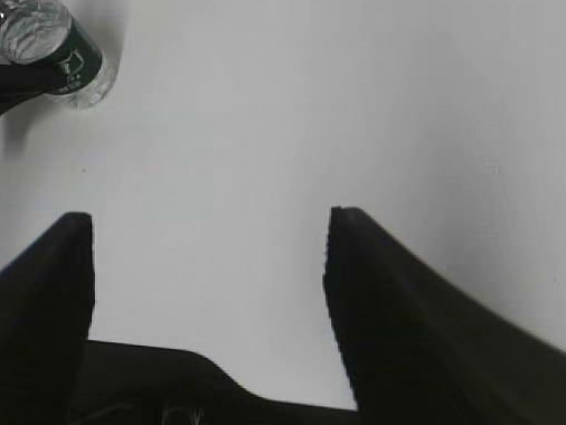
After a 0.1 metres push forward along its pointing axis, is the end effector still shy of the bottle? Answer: yes
